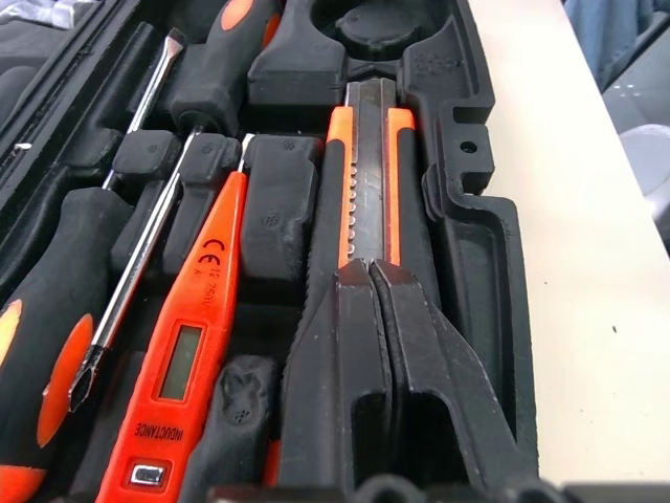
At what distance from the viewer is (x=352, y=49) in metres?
0.170

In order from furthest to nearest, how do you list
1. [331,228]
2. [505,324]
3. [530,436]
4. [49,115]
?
[49,115] > [331,228] > [505,324] > [530,436]

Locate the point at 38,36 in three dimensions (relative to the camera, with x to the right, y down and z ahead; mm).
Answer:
(-127, -93, 174)

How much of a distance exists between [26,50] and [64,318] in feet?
0.433

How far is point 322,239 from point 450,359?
54 mm

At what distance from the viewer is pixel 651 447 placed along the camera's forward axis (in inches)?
3.85

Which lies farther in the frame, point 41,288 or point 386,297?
point 41,288

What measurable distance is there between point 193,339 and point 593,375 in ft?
0.336

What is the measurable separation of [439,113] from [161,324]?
9.8 cm

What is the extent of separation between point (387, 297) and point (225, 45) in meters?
0.127

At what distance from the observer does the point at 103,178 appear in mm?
133

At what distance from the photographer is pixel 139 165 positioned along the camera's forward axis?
0.416ft

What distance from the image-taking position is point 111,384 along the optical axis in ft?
0.336

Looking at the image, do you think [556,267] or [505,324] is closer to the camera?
[505,324]

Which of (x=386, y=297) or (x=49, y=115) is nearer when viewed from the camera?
(x=386, y=297)

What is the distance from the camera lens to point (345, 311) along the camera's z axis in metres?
0.071

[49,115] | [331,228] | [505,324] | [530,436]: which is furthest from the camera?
[49,115]

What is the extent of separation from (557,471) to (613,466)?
0.044ft

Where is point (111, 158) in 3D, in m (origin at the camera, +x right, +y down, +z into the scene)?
(-0.075, -0.032, 0.137)

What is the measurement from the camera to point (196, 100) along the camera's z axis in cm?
13.8

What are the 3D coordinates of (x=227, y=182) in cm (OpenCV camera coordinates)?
(-3.2, -2.1, 12.4)

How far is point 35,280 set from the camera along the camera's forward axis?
0.337ft

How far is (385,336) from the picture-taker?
0.224ft
